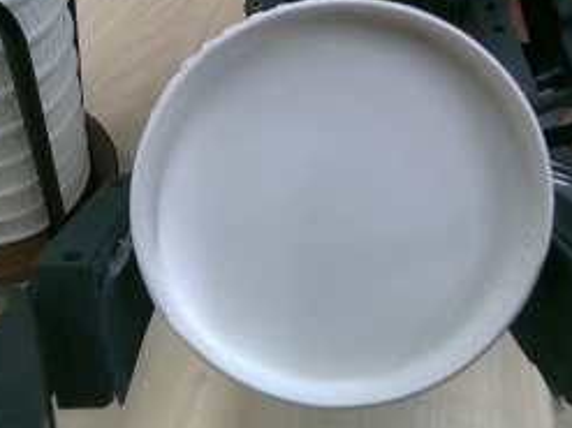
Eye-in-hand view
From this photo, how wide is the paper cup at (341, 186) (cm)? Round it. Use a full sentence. The estimated width of the paper cup at (341, 186) is 6 centimeters.
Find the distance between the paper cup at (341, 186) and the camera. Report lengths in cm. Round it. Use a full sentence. The paper cup at (341, 186) appears at a camera distance of 7 centimeters.
